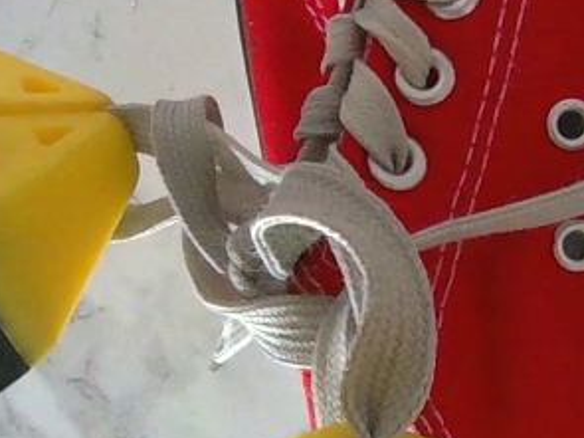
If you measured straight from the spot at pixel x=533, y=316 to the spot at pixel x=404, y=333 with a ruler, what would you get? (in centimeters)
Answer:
3.4 centimetres.
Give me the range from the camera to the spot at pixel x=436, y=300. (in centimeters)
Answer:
12.4 centimetres.
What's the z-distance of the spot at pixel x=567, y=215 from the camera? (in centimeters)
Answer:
12.1 centimetres.
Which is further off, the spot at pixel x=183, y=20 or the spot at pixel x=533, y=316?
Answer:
The spot at pixel x=183, y=20.
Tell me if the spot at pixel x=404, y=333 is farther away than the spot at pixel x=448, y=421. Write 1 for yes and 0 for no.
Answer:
0
